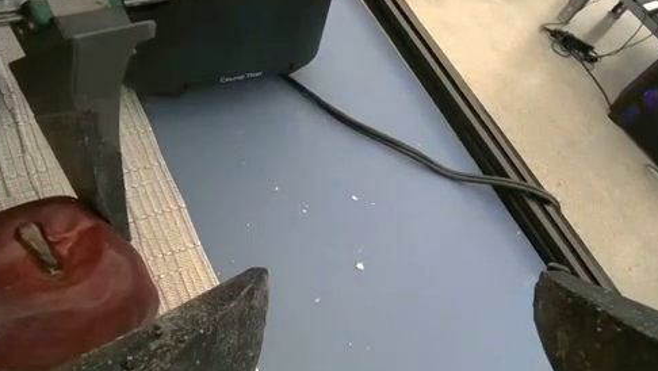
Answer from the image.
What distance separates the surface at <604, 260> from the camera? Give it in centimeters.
148.7

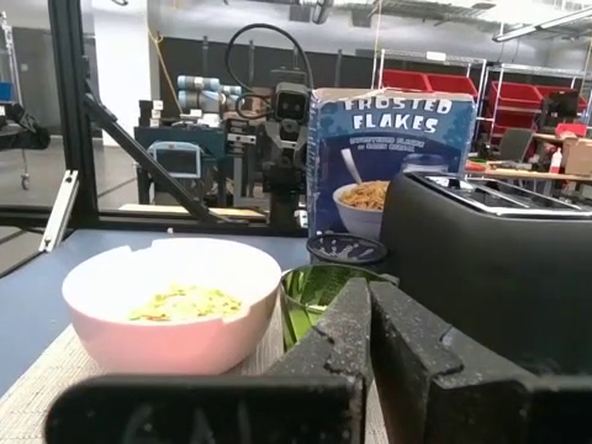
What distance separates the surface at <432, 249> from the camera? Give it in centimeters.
32.5

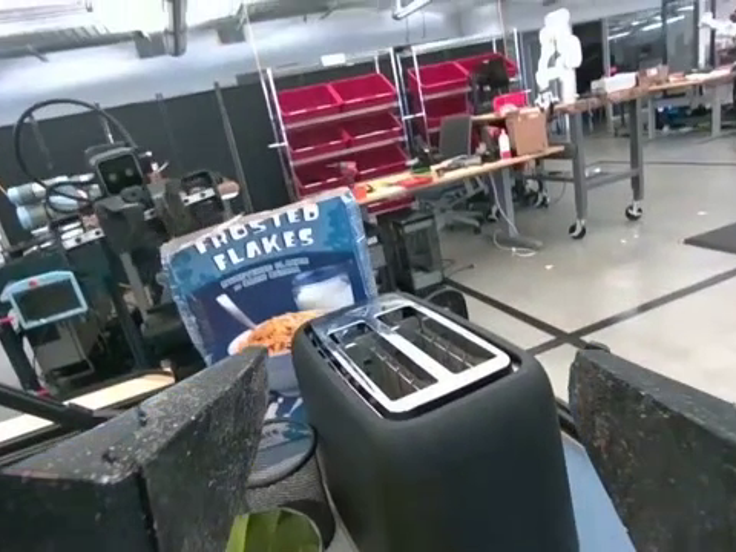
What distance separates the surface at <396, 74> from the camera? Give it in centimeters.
451.2

